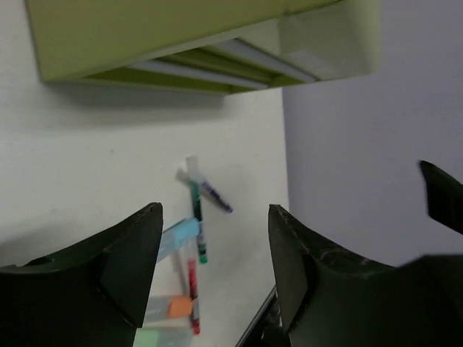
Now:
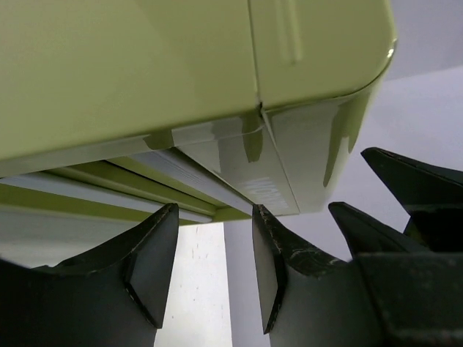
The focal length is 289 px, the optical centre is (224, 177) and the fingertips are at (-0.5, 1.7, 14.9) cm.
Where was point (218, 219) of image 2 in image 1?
[274, 85]
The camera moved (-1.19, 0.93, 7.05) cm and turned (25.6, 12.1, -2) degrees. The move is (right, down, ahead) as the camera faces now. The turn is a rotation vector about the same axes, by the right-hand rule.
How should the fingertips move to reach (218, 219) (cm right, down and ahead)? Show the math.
In image 1: (274, 85)
Lens distortion: small
Without the rotation = (274, 85) rotated by (-25.6, -12.1, 2) degrees = (212, 219)
Shift in x = 212 - 218 = -6 px, too small to triangulate
Depth ≈ 33.9 cm
Right of the camera = (x - centre x) * depth / focal length = (218 - 224) * 33.9 / 289 = -0.7 cm
Down from the camera = (y - centre y) * depth / focal length = (219 - 177) * 33.9 / 289 = 4.9 cm
From the fingertips = (right, down, depth) - fingertips = (-0.7, 4.9, 33.9) - (-0.5, 1.7, 14.9) = (-0.2, 3.2, 19.0) cm
Between the fingers? no
